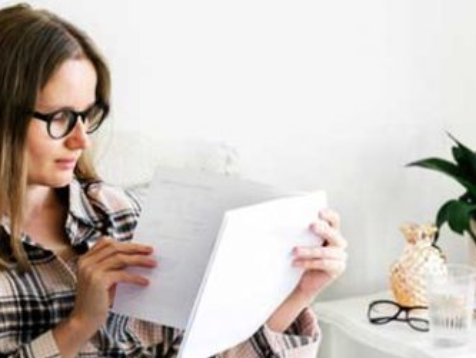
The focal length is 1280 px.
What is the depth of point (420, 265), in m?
2.232
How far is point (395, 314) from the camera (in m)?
2.262
